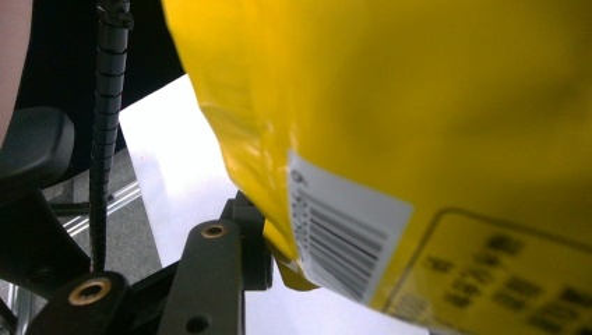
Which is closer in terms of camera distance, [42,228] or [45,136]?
[45,136]

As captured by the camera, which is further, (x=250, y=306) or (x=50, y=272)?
(x=50, y=272)

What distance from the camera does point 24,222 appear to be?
0.252 meters

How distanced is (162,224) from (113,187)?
1.168 meters

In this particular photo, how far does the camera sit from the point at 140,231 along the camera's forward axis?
1.088 m

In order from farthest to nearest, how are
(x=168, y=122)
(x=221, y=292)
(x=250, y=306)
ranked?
(x=168, y=122) → (x=250, y=306) → (x=221, y=292)

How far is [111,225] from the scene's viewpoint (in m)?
1.133

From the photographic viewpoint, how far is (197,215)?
25.4cm

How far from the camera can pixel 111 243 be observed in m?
1.085

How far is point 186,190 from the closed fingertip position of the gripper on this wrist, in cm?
19.4

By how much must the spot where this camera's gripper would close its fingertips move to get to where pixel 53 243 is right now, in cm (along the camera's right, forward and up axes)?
(-23.5, 16.9, -6.5)

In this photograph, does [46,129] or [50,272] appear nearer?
[46,129]

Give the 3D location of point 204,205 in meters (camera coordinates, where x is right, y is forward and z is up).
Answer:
(-0.077, 0.258, -0.033)

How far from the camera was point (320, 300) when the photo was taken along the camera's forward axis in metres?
0.192

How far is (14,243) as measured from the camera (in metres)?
0.257

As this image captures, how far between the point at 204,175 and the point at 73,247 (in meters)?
0.158

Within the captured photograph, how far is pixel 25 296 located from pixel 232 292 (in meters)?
1.325

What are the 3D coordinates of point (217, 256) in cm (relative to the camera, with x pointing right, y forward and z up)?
(-1.9, 7.5, -2.2)

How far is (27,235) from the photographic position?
260 mm

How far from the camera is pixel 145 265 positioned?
1.003m

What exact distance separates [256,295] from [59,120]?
0.668 feet

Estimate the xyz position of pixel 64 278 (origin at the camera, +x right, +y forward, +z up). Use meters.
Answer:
(-0.234, 0.305, -0.113)

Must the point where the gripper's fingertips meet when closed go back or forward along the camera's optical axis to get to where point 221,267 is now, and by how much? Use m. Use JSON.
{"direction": "back", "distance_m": 0.042}

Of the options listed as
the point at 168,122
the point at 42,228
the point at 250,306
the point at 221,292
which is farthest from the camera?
the point at 168,122

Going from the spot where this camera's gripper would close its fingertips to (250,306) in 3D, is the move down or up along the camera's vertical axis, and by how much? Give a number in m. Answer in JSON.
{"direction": "down", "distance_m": 0.086}

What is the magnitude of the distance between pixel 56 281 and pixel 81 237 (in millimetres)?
1003

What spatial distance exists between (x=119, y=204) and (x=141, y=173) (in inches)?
40.99
